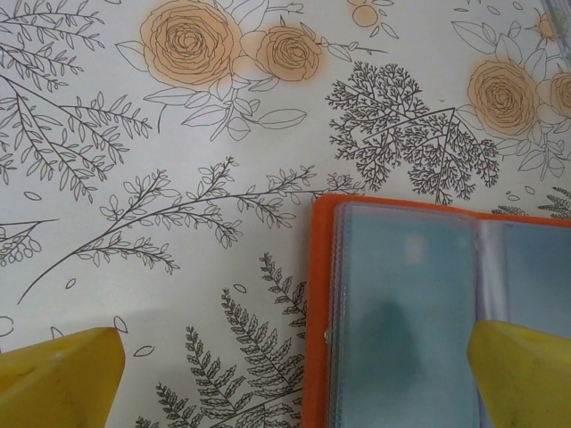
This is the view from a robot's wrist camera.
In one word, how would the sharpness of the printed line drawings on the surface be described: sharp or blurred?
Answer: Sharp
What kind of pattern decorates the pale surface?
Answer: Flowers, leaves and branches
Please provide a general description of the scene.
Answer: A pale surface printed with orange flowers and dark line drawings of leafy branches fills most of the view. An orange-edged object with clear, plastic-like panels lies at the lower right. Two yellow gripper fingers are visible at the lower left and right edges.
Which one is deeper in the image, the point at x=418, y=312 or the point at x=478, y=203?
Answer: the point at x=478, y=203
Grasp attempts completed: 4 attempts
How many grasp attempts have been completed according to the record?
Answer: 4 attempts
